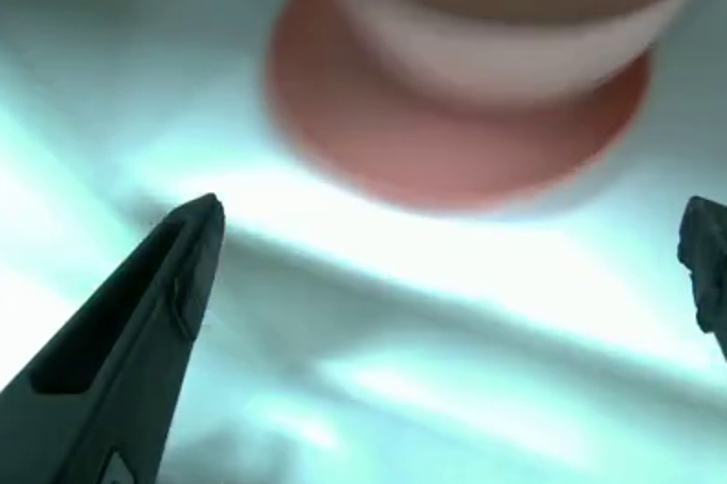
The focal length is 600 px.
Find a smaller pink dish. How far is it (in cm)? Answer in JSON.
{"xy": [436, 156], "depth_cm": 23.1}
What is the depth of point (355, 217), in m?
0.24
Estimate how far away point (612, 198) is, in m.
0.23
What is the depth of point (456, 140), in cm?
23.3
